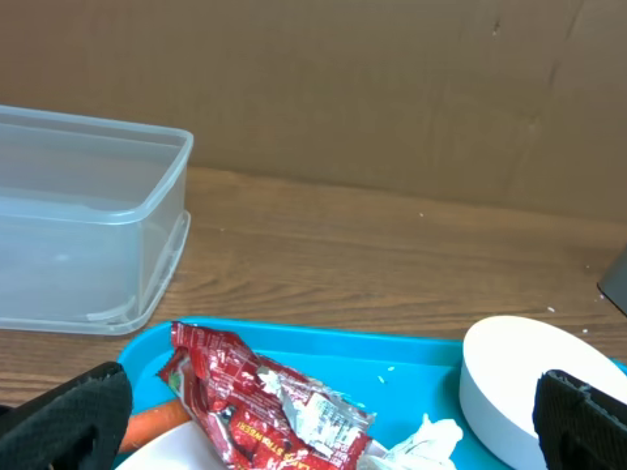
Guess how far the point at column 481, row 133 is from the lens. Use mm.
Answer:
Approx. 588 millimetres
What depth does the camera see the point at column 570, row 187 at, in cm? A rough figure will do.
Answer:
Approx. 63 centimetres
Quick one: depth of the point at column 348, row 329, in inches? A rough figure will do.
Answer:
Approx. 14 inches
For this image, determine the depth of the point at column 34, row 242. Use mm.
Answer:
Approx. 265 millimetres
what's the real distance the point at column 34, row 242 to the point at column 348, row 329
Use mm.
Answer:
Approx. 232 millimetres
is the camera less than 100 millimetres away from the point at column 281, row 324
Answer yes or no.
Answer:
No
